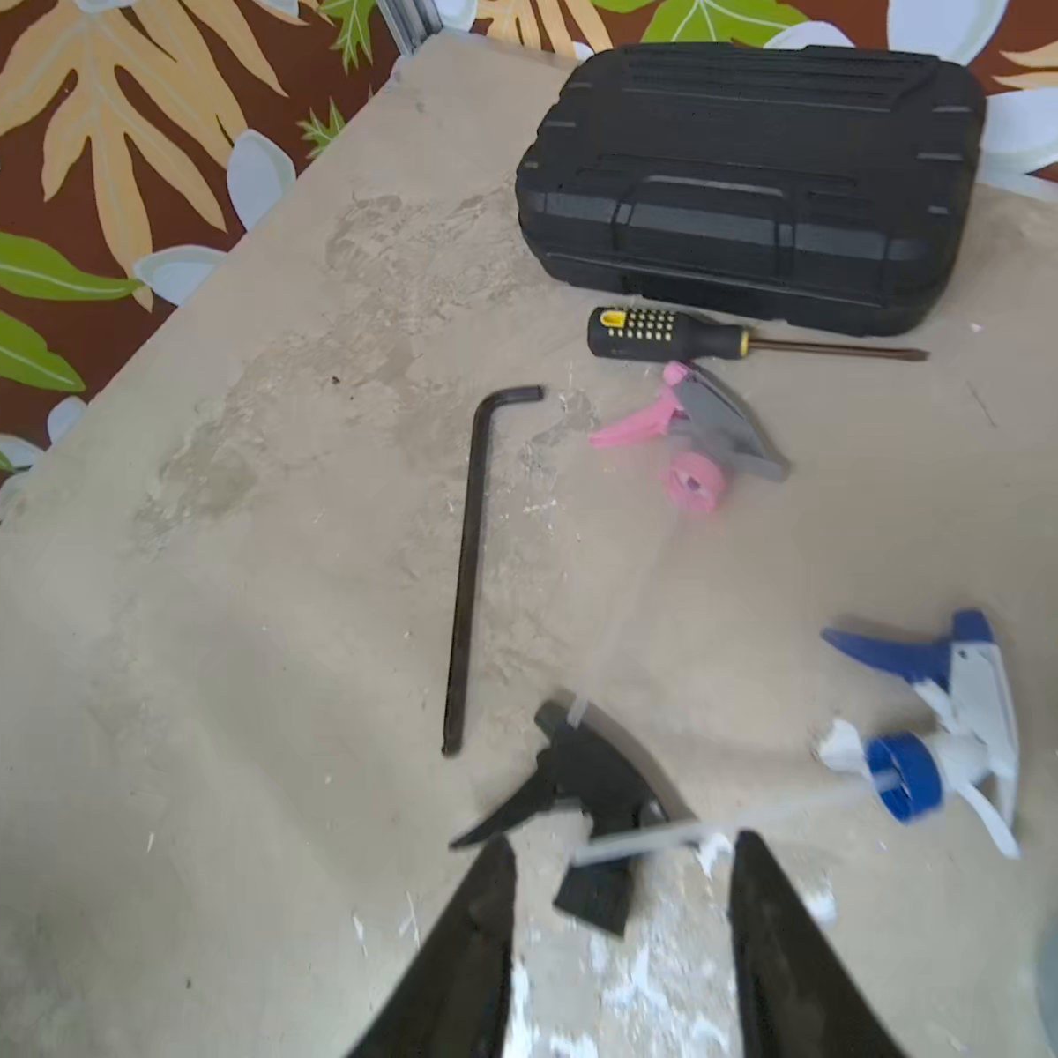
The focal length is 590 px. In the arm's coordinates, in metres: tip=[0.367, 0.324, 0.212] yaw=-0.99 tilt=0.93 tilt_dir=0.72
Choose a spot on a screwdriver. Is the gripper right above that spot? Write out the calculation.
Screwdriver: at (659, 336)
Spot straight below the gripper: (696, 851)
Gap right in the picture ~ -0.007 m
Gap up in the picture ~ 0.246 m
Picture right, in the arm's axes = (cos(yaw), sin(yaw)) = (cos(-0.99), sin(-0.99)) = (0.549, -0.836)
Picture up, in the arm's axes = (-sin(yaw), cos(yaw)) = (0.836, 0.549)
Move = gap right * picture right + gap up * picture up = -0.007 * (0.549, -0.836) + 0.246 * (0.836, 0.549) = (0.202, 0.141) m
Target = tip + move = (0.367, 0.324) + (0.202, 0.141) = (0.569, 0.465) m
Distance to move = sqrt(0.202**2 + 0.141**2) = 0.246 m
Lined up (within 0.02 m)? 0.246 >= 0.02, so no
